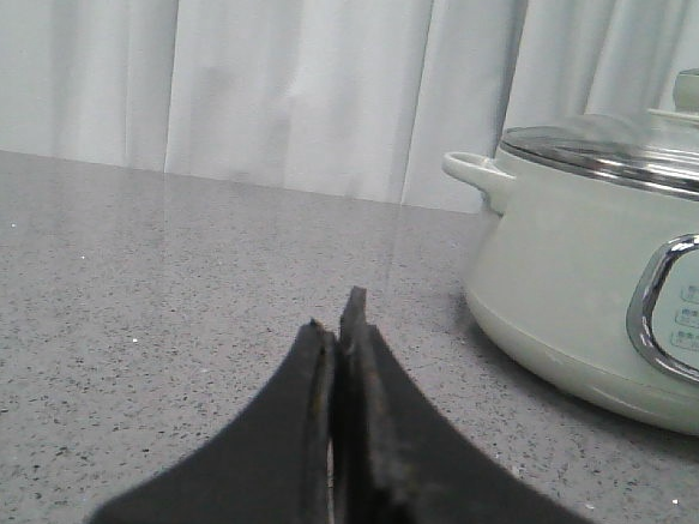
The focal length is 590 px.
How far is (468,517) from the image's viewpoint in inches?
2.16

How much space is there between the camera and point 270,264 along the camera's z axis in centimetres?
50.2

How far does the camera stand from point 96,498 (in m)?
0.231

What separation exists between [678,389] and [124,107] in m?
0.691

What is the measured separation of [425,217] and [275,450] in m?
0.676

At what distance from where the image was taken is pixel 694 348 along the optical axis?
0.283m

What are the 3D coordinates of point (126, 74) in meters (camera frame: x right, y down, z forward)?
(-0.282, -0.236, 0.734)

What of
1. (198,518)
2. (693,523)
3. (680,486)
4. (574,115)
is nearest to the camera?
(198,518)

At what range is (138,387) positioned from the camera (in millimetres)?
304

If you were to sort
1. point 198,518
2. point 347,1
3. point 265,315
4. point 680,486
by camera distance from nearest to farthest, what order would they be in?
point 198,518
point 680,486
point 265,315
point 347,1

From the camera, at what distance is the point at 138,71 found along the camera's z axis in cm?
73.0

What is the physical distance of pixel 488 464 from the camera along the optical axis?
0.219 feet

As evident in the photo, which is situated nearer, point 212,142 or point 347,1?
point 347,1

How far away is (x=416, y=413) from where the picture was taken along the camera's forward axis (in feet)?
0.260

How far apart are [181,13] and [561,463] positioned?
652 millimetres

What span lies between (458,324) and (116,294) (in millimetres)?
242

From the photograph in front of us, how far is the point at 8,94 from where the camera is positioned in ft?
2.443

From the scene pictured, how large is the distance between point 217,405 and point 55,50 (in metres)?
0.620

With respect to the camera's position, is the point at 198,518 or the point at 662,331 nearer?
the point at 198,518

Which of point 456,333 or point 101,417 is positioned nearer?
point 101,417

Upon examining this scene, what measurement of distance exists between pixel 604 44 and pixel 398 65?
0.251 meters

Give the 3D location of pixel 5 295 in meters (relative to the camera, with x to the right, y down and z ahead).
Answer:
(-0.222, 0.021, 0.383)

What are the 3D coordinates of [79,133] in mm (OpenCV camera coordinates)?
(-352, -168, 763)
